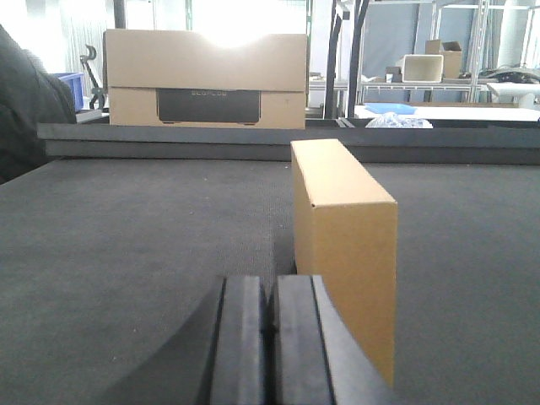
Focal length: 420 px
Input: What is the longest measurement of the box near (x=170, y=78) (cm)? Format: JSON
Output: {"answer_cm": 45.9}
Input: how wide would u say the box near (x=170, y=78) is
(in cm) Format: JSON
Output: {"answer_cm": 19.1}
